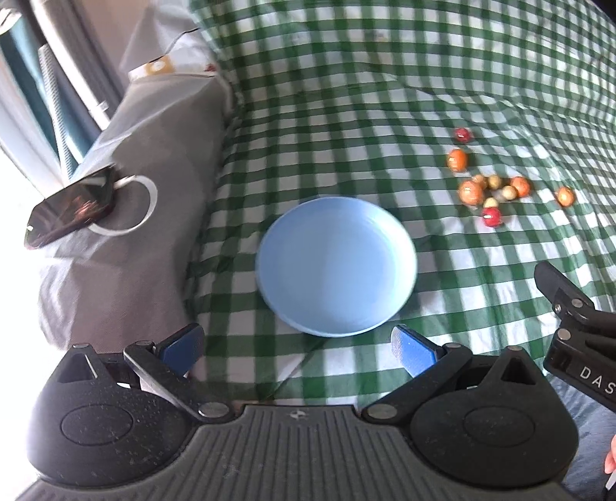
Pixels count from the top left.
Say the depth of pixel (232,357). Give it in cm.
Pixel (232,357) has a depth from the camera of 32.6 centimetres.
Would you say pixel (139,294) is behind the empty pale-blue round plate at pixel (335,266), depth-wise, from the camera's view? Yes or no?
no
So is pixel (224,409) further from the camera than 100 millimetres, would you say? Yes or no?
no
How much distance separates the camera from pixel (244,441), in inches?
The range from the camera to pixel (244,441) is 1.9 inches.
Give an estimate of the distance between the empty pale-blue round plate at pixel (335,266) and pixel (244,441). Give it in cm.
From the empty pale-blue round plate at pixel (335,266) to pixel (244,441) it is 32.5 centimetres.
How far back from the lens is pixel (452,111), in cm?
Pixel (452,111) lies at roughly 50.9 centimetres from the camera.
